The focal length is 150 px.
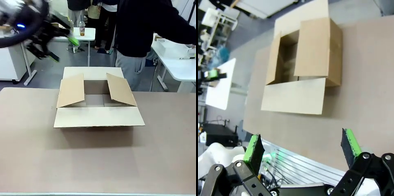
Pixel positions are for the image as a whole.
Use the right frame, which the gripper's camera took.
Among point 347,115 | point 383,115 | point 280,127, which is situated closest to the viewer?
point 383,115

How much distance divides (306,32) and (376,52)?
27.4 centimetres

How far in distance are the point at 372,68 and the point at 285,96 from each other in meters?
0.343

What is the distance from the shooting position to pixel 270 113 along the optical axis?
821 millimetres

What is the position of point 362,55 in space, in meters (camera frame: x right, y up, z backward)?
(0.247, 0.160, -0.504)

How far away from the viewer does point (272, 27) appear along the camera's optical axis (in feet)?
8.682

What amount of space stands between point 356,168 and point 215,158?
0.822 m

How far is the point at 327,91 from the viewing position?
0.589 m

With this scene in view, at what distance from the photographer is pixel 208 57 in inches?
158.30

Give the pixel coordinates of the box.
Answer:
(304,78)

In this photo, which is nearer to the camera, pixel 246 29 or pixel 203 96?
pixel 246 29

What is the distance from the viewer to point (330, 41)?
0.494 meters

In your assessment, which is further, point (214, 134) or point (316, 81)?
point (214, 134)

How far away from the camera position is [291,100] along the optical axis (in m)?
0.560

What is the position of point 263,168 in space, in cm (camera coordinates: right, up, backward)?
(-21.8, -47.3, -90.6)

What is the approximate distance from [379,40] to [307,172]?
0.721 meters

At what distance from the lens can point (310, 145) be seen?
601 mm

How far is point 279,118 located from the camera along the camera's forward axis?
0.760 m
